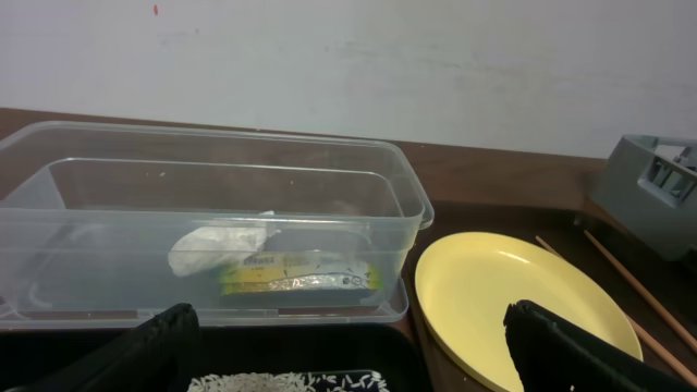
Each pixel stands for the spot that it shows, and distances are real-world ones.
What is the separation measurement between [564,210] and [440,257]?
235 millimetres

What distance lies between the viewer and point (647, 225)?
0.45 meters

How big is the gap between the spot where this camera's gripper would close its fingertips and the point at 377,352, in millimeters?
191

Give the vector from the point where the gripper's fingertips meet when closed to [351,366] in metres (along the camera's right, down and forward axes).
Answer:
(0.001, 0.089, 0.161)

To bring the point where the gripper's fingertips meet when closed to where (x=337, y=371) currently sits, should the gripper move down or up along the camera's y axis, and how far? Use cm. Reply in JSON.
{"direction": "down", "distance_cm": 9.1}

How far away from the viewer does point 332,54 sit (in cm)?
54.3

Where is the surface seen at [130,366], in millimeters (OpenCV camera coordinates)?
(-45, 34, 71)

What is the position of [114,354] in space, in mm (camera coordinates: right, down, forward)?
(-46, 31, 68)

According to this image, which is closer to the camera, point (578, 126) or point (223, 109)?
point (223, 109)

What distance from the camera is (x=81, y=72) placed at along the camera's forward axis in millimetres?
527

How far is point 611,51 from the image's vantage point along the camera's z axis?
0.57m

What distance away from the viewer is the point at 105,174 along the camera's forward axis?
332mm

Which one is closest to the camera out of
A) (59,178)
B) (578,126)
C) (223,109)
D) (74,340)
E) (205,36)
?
(74,340)

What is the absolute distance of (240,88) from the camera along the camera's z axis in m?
0.56

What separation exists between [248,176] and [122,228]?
5.62 inches

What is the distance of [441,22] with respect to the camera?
531mm

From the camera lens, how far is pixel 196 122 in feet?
1.91

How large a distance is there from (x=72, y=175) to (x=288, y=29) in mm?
343

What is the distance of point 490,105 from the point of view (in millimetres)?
607

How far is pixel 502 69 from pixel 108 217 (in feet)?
1.90

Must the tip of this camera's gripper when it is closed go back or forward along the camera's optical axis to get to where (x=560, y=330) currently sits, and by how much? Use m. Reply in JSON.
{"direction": "back", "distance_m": 0.024}

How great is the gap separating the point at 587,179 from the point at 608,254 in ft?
0.78

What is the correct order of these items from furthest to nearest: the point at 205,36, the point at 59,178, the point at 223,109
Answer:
1. the point at 223,109
2. the point at 205,36
3. the point at 59,178

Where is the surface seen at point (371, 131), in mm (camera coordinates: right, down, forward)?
(36, -114, 614)

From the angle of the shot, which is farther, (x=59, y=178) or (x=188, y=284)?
(x=59, y=178)

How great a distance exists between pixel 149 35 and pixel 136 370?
0.57 meters

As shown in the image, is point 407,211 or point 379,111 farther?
point 379,111
